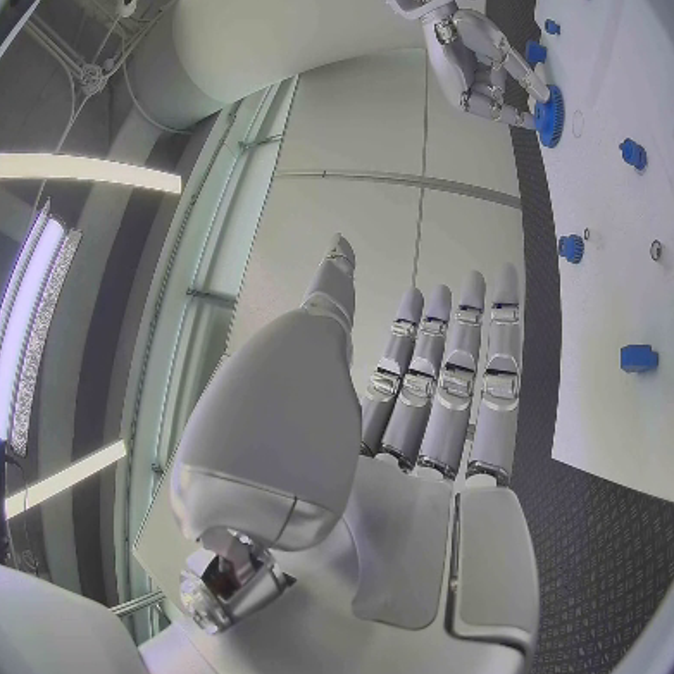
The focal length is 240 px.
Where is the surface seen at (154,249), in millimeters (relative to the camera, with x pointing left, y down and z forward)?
(1414, -527, 1431)

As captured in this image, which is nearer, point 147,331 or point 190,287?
point 147,331

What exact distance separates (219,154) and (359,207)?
1.478m

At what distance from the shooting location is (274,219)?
4.267 feet

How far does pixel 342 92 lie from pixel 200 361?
186.6 centimetres

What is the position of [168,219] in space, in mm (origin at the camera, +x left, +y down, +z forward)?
(1305, -710, 1435)

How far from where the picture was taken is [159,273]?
4.686 feet

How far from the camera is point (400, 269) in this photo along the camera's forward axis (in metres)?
1.019

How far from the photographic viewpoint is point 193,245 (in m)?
1.656

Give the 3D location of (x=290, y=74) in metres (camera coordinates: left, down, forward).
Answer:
(0.346, -1.591, 1.322)

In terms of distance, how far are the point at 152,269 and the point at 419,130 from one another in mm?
1947

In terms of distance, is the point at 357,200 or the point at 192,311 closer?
the point at 357,200

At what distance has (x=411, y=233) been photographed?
102.5 cm

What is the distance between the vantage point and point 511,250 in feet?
2.850

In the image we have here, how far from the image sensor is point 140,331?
4.458ft

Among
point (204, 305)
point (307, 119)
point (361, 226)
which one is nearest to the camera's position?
point (361, 226)

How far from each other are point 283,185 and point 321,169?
0.259 m

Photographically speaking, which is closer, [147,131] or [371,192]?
[371,192]

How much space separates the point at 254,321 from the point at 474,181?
1.295 m

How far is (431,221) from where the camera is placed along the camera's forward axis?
3.278ft

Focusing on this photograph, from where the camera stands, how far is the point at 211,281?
1.664 metres

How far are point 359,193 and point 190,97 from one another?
1.697 m

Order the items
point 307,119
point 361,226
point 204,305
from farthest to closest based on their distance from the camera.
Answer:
1. point 204,305
2. point 307,119
3. point 361,226
